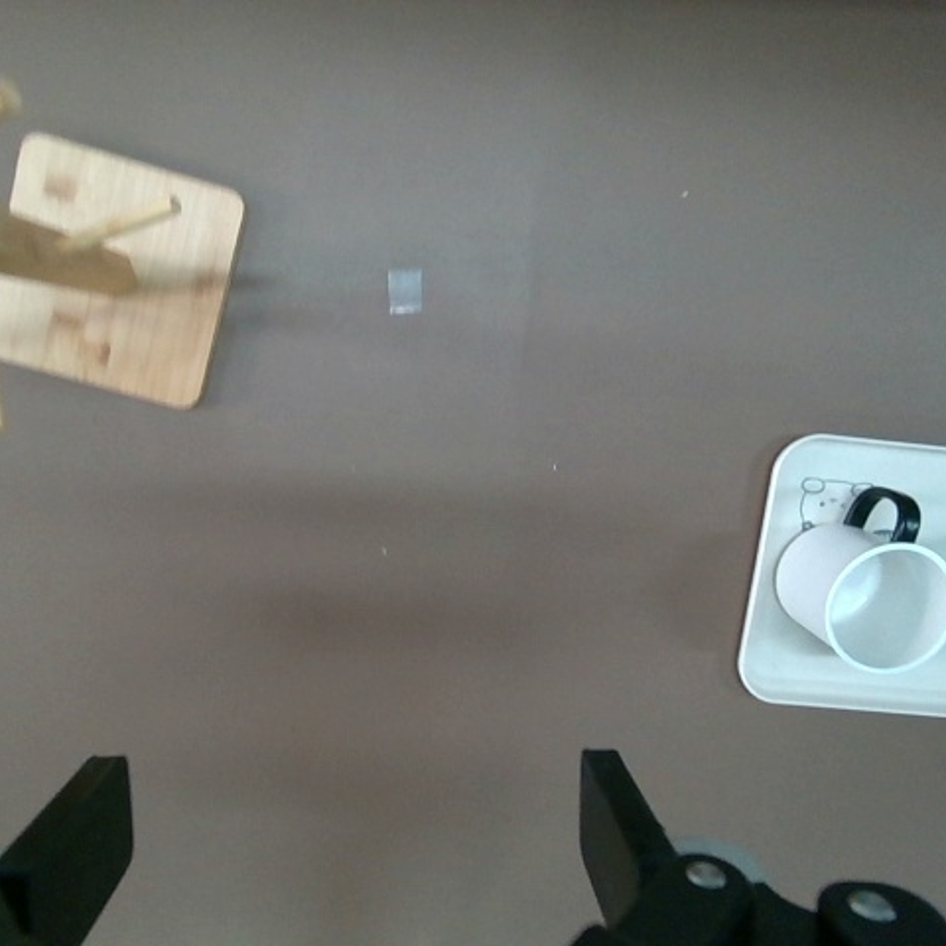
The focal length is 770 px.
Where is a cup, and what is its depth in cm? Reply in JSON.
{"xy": [878, 600], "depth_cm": 60.8}
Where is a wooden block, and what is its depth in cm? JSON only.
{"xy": [140, 343], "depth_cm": 56.3}
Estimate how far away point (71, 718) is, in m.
0.61
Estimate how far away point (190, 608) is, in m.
0.60
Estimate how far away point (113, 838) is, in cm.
14.2
